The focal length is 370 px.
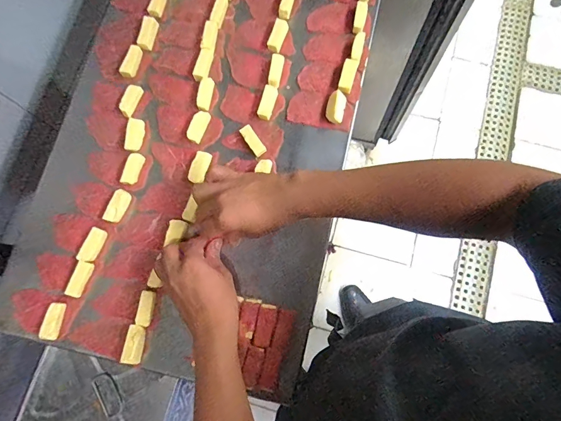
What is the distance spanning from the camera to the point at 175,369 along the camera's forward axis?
0.506 m

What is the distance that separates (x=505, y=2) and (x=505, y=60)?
0.335 meters

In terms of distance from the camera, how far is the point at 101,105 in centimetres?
58.8

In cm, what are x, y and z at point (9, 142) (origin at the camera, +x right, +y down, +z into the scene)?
(-56.3, -14.3, 80.6)

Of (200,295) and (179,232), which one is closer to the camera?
(200,295)

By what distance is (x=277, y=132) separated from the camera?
1.842 ft

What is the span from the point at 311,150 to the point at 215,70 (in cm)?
20.5

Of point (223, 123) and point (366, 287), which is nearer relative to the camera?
point (223, 123)

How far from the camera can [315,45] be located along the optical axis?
0.591 m

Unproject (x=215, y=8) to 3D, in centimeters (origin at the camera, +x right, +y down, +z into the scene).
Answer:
(-10.4, -32.3, 60.0)

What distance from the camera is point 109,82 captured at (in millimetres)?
598

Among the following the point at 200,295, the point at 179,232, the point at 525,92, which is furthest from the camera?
the point at 525,92

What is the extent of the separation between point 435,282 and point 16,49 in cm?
137.5

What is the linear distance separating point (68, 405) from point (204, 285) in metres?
0.439

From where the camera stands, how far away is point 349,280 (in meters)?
1.414

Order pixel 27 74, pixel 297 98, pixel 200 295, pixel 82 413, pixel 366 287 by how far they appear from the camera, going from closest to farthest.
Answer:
pixel 200 295, pixel 297 98, pixel 82 413, pixel 27 74, pixel 366 287

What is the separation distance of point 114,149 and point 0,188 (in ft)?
1.301

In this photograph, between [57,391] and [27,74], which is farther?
[27,74]

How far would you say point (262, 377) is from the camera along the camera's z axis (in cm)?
46.5

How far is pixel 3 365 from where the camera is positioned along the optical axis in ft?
3.316

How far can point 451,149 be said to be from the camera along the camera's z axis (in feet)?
5.061

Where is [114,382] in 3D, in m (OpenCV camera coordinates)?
(-0.291, 0.303, 0.672)

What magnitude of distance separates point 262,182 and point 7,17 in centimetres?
71.9
